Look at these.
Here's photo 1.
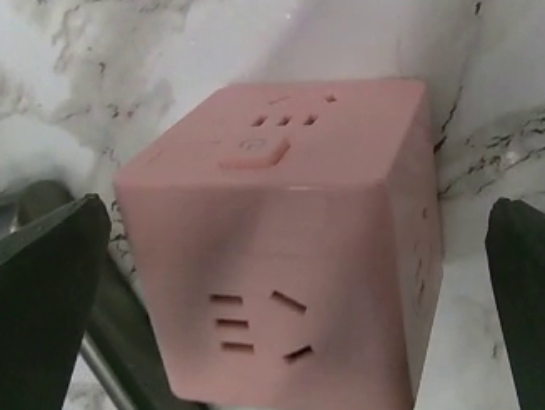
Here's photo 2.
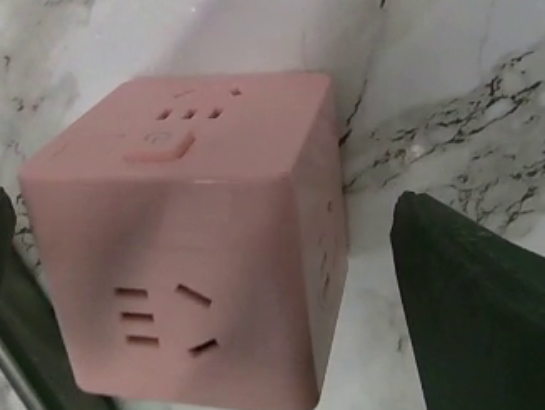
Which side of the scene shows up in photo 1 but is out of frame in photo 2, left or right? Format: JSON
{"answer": "left"}
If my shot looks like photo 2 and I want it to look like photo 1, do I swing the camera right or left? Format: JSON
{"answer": "left"}
